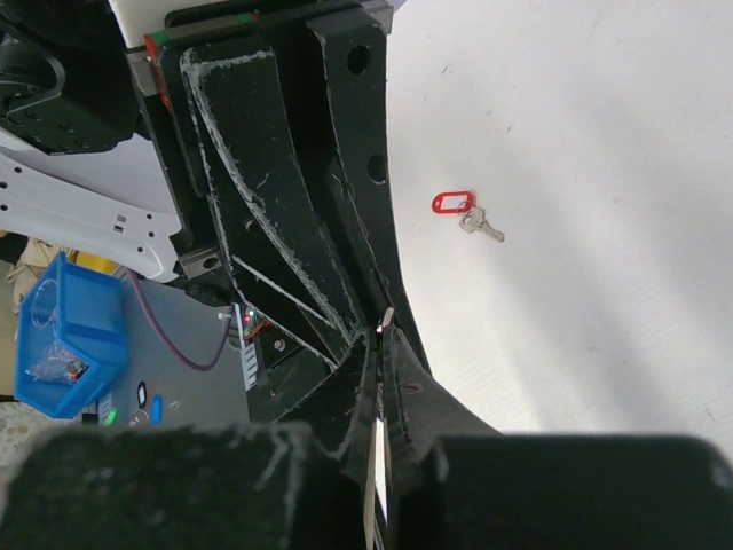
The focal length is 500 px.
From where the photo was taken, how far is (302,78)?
0.14 m

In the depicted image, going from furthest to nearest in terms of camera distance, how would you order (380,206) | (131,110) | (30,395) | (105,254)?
(30,395)
(105,254)
(131,110)
(380,206)

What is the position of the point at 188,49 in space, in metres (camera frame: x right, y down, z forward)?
(-0.044, -0.056, 0.125)

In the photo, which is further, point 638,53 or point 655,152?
point 638,53

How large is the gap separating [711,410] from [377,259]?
27.5 cm

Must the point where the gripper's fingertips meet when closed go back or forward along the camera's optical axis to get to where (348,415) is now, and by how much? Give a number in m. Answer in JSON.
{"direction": "back", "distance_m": 0.067}

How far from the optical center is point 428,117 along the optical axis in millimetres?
553

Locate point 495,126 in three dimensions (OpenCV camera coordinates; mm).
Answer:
(128, -147, 487)

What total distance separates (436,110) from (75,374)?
0.74m

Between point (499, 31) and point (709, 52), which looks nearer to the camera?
point (709, 52)

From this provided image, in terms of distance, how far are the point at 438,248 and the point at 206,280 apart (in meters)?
0.27

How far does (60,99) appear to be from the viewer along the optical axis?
219mm

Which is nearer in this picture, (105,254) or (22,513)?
(22,513)

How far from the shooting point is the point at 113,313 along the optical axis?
88.2 centimetres

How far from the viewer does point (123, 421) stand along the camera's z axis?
0.79 metres

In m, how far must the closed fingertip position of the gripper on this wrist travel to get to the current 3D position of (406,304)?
0.02

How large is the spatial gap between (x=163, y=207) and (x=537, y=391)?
40.4cm

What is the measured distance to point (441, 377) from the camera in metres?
0.44

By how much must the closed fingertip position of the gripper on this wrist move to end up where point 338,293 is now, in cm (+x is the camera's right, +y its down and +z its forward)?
(-1.3, -1.3, 0.8)

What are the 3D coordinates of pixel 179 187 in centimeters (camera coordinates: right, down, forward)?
(-6.3, -3.0, 17.0)

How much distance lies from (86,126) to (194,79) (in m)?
0.15

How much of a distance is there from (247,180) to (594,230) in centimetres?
33.1

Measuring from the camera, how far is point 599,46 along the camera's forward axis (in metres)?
0.44

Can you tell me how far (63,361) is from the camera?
2.763ft

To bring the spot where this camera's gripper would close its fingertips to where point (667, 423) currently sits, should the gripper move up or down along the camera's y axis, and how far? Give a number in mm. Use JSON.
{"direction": "down", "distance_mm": 79}

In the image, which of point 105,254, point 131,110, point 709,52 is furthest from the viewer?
point 105,254

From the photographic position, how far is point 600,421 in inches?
13.52
